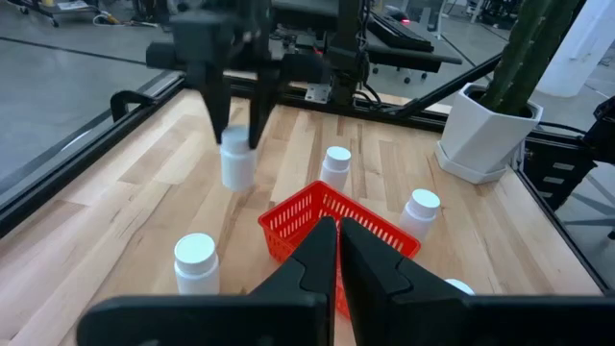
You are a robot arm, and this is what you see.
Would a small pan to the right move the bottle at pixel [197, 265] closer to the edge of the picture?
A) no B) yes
B
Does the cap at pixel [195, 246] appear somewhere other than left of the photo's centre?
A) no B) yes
A
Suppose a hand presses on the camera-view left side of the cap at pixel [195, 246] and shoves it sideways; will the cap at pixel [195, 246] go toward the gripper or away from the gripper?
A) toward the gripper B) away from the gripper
A
